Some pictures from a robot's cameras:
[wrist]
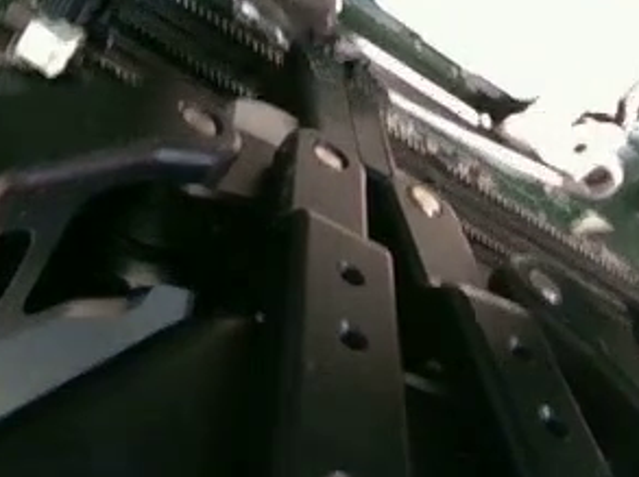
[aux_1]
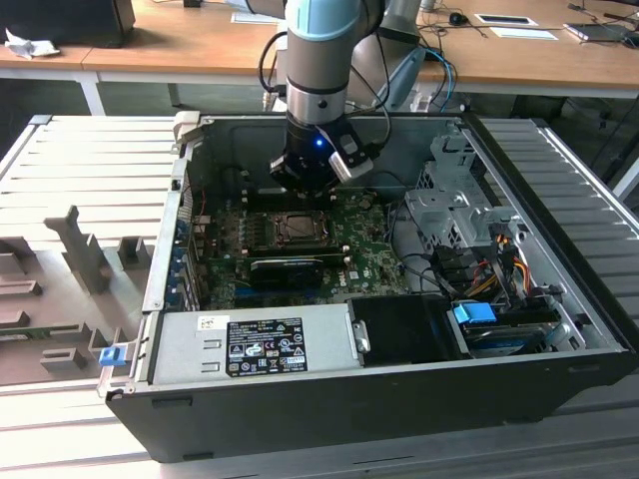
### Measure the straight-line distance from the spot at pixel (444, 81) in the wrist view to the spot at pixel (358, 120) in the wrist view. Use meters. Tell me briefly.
About 0.032 metres, straight-line.

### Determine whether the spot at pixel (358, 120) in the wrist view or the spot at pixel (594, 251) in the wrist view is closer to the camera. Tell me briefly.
I'd say the spot at pixel (358, 120) in the wrist view.

